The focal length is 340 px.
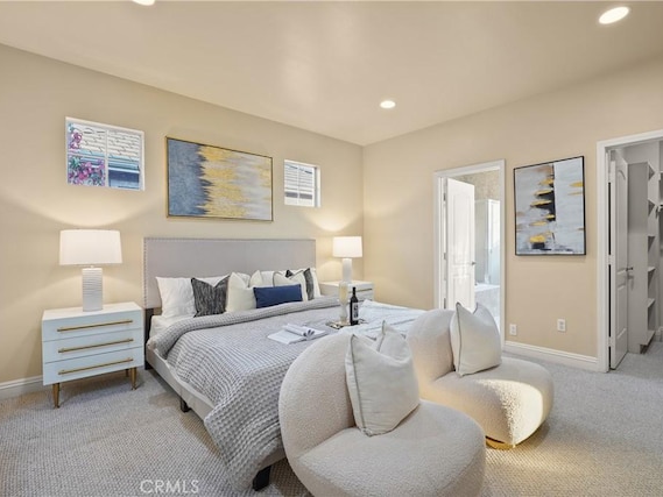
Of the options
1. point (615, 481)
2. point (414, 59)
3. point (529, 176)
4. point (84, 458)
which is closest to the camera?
point (615, 481)

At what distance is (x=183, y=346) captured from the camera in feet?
7.99

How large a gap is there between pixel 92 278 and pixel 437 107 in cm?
374

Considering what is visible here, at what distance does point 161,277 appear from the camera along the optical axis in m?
3.39

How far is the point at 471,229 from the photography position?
16.1 feet

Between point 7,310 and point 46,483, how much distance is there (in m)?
1.64

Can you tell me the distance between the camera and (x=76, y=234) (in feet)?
8.89

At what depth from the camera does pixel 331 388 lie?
1.56 meters

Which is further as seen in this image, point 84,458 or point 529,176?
point 529,176

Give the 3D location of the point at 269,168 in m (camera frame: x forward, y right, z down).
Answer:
(4.23, -0.75, -0.99)

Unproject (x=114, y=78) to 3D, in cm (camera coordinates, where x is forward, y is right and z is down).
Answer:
(323, -199, -157)

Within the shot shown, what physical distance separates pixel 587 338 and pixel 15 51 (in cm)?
549

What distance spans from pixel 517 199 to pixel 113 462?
3.99m

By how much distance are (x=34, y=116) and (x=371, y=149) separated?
385cm

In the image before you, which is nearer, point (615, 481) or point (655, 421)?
point (615, 481)

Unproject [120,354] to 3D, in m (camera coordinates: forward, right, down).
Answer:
(2.82, -1.69, 0.85)

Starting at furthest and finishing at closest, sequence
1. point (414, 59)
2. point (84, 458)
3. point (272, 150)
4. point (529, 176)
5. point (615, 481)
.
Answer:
point (272, 150)
point (529, 176)
point (414, 59)
point (84, 458)
point (615, 481)

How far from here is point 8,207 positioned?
2771mm

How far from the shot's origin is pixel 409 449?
1.37 m

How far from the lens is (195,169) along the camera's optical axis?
145 inches

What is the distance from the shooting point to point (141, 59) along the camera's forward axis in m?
2.92

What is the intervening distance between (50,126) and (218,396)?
8.91 feet

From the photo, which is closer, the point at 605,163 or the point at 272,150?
the point at 605,163
